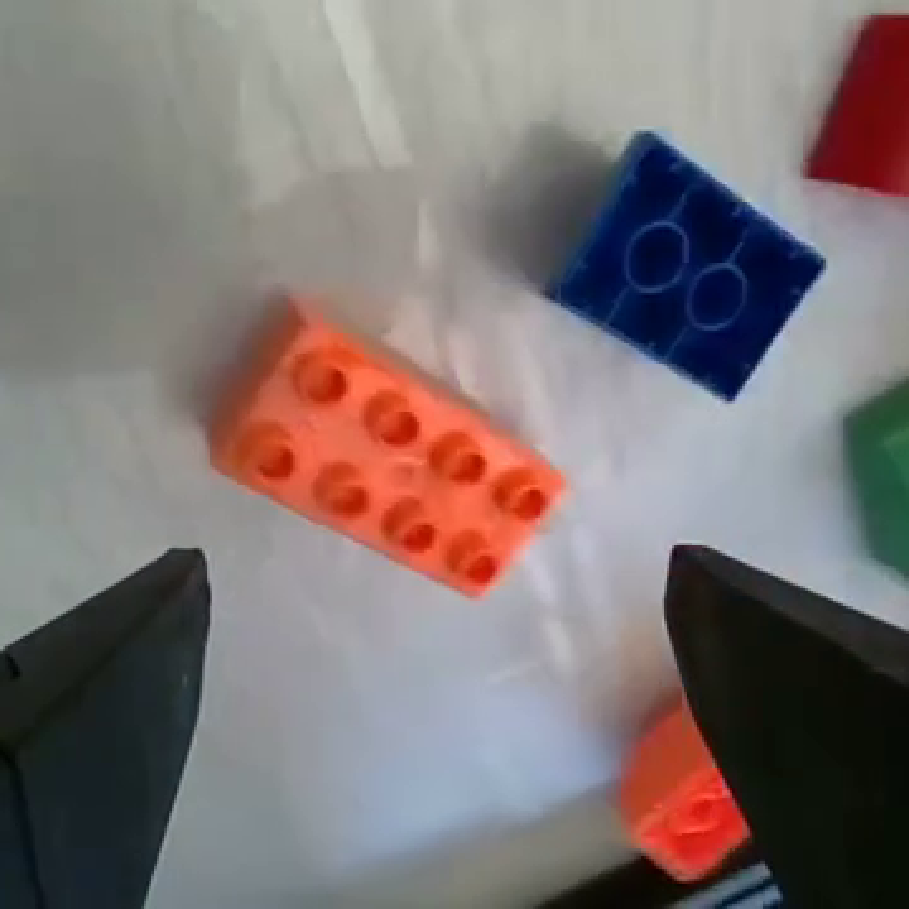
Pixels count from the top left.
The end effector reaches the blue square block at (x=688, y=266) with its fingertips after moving five centimetres to the right, three centimetres up and six centimetres forward.
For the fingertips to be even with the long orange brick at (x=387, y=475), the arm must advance five centimetres.
